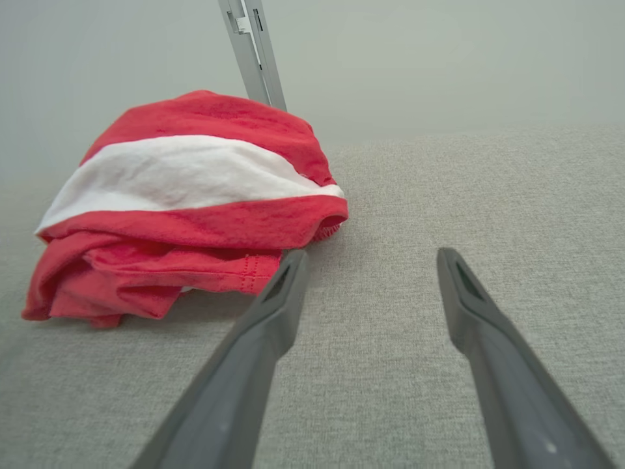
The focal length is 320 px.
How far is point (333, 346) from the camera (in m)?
0.172
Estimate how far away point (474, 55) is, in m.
0.594
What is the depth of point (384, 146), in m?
0.377
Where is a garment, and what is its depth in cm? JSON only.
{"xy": [184, 195], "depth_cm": 16.4}
